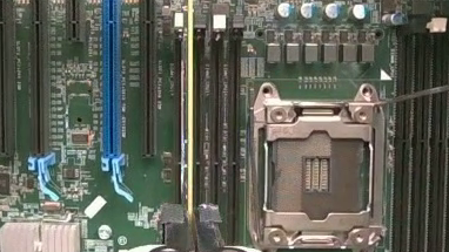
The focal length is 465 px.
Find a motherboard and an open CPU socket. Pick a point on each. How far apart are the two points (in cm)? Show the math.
Motherboard: pixel (69, 127), depth ≈ 26.9 cm
Open CPU socket: pixel (314, 171), depth ≈ 26.3 cm
Difference in the image plane ≈ 14.3 cm
Depth difference = 26.9 - 26.3 = 0.6 cm
Straight-line distance = √(difference in the image plane² + depth difference²) = √(14.3² + 0.6²) = 14.3 cm
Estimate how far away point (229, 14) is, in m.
0.263
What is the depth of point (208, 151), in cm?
26.5
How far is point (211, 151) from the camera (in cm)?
26.5
